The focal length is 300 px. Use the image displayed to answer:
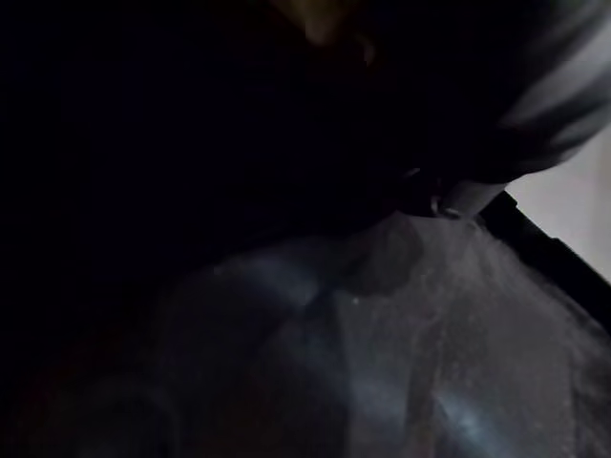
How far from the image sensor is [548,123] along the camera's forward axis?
8.4 cm

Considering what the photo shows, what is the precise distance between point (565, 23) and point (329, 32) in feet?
0.198

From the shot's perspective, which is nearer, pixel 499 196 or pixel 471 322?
pixel 471 322

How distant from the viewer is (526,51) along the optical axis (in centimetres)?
7.3

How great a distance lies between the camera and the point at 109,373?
46 millimetres

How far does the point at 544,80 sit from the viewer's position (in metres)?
0.077

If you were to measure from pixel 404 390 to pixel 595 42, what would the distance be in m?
0.113

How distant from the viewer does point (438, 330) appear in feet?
0.257

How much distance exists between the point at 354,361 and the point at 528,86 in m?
0.088

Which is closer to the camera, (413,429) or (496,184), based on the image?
(413,429)

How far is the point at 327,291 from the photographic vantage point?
62 millimetres

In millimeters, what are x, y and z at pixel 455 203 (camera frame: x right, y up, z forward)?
(42, 12, 87)

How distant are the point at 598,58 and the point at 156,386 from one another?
4.81 inches

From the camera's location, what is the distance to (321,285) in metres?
0.062

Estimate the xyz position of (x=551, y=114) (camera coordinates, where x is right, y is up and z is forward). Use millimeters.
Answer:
(67, 36, 83)

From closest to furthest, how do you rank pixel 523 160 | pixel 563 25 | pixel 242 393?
pixel 242 393 → pixel 563 25 → pixel 523 160

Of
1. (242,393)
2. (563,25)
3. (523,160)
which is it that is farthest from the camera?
(523,160)

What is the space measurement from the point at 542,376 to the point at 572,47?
77mm

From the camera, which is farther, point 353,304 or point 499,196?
point 499,196

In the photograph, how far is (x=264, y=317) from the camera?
0.181 feet

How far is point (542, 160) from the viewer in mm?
88

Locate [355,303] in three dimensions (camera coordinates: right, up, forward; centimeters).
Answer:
(0.9, -1.3, 6.3)
